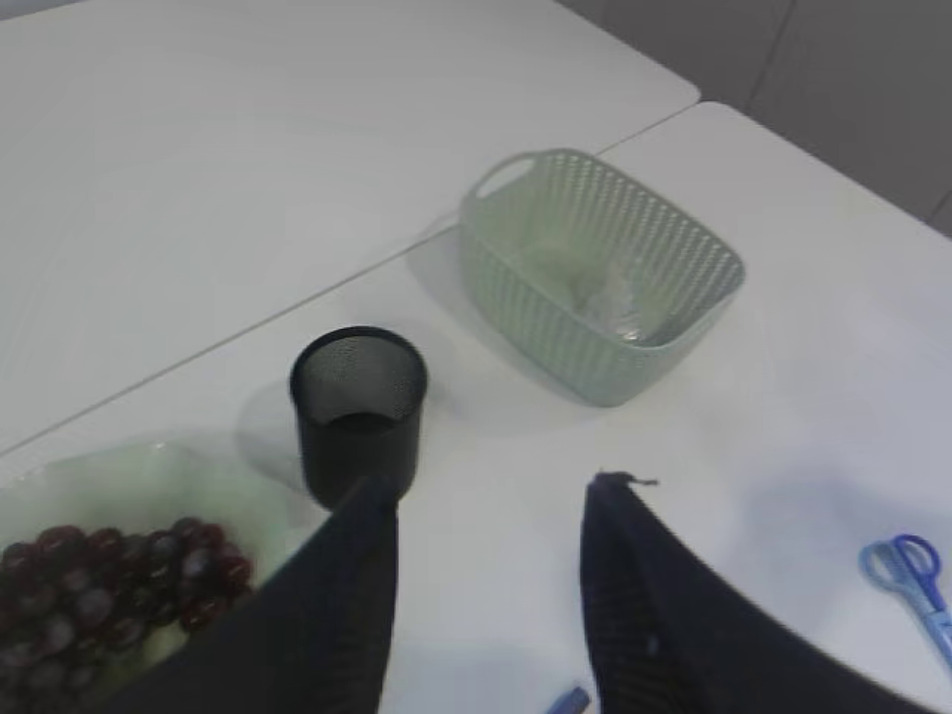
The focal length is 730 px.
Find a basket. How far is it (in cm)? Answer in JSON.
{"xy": [597, 380], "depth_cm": 54.2}
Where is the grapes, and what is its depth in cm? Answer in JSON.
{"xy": [104, 580], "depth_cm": 37.5}
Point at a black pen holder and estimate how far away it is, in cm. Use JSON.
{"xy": [359, 408], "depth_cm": 52.8}
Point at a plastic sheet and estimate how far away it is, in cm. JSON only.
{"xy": [618, 305], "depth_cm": 61.8}
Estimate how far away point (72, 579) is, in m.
0.364
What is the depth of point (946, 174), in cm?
116.6
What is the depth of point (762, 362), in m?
0.624
